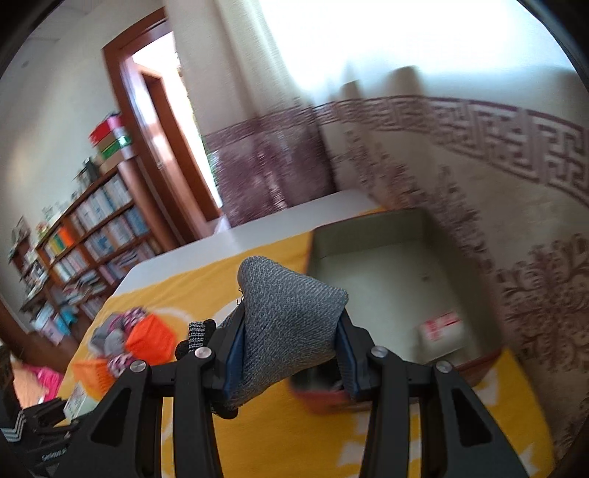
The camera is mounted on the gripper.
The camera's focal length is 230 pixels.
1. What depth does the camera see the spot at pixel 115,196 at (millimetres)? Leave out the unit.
1137
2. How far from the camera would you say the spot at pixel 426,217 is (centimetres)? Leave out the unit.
26.9
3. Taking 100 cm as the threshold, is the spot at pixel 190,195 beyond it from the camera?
yes
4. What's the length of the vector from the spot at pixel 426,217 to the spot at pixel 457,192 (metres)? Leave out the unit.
0.111
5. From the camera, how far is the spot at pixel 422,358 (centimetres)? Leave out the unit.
16.3
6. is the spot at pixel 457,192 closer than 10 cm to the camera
no
